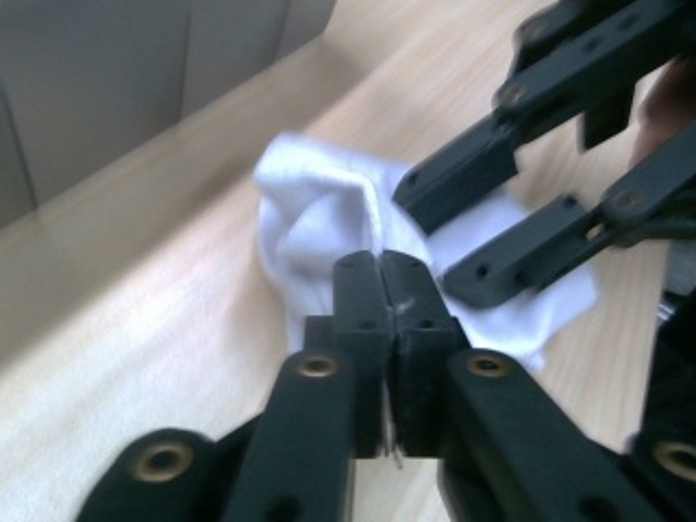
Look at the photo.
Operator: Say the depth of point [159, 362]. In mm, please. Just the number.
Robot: 127
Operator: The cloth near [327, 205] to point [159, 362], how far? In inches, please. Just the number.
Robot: 2.5
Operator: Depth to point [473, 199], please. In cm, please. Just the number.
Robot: 13.5
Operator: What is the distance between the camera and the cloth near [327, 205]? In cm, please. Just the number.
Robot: 10.8
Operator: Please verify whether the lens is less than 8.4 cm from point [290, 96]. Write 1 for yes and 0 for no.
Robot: 0
